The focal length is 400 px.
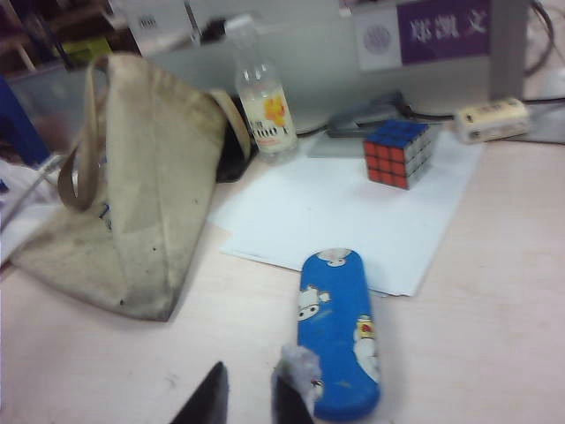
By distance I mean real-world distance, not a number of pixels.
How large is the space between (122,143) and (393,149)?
327mm

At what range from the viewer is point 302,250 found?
0.45 m

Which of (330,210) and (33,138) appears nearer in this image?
(330,210)

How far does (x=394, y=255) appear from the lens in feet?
1.33

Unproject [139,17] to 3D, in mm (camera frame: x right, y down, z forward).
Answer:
(-330, -433, 903)

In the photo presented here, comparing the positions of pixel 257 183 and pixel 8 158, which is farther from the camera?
pixel 8 158

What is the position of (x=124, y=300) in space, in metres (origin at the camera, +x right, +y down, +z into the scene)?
(-0.168, 0.093, 0.416)

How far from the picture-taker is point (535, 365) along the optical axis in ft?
0.93

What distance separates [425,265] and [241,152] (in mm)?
397

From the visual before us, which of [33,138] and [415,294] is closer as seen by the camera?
[415,294]

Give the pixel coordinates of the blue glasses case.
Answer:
(340, 331)

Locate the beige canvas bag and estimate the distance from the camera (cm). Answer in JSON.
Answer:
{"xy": [142, 195], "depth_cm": 47.8}

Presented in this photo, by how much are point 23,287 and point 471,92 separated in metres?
0.66

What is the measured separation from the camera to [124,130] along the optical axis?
0.50 m

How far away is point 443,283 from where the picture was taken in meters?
0.36

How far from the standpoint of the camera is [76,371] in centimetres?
39.1

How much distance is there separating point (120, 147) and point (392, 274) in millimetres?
352

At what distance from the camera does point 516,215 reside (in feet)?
1.33

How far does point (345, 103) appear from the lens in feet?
2.11
